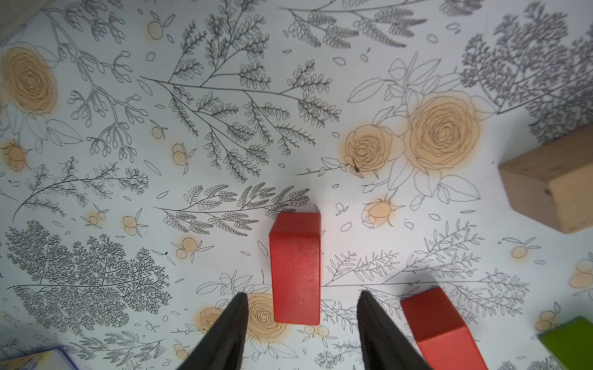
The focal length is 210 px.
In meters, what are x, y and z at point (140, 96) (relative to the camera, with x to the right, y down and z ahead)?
(-0.100, -0.052, 0.131)

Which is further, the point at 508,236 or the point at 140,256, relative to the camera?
the point at 140,256

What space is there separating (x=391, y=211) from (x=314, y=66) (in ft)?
0.31

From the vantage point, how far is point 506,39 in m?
0.10

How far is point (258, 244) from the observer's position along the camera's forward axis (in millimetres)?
149

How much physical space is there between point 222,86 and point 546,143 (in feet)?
0.61

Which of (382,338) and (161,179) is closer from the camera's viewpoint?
(382,338)

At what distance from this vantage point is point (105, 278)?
17.3 centimetres

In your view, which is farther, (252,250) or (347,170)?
(252,250)

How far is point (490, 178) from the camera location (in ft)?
0.40

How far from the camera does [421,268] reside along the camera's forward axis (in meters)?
0.14

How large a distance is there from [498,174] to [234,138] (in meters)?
0.16

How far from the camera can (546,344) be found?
0.458 feet

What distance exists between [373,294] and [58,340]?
0.964 ft

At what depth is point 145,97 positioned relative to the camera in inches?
5.16

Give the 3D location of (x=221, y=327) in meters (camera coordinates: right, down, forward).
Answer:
(-0.027, 0.047, 0.073)

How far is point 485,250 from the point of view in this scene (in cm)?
13.3

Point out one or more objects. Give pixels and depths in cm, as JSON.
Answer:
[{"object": "red block", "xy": [295, 272], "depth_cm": 11.8}]
